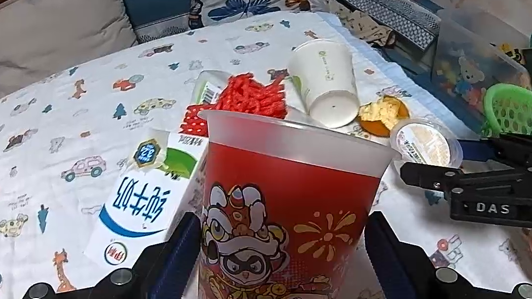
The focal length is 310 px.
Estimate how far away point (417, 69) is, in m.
0.99
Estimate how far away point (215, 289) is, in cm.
9.7
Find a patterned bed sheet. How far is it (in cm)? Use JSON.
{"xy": [30, 218], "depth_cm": 21.7}
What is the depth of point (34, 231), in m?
0.21
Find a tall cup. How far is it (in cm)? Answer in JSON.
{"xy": [288, 190], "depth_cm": 8.8}
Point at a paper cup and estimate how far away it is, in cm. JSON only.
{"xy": [321, 65], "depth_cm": 30.2}
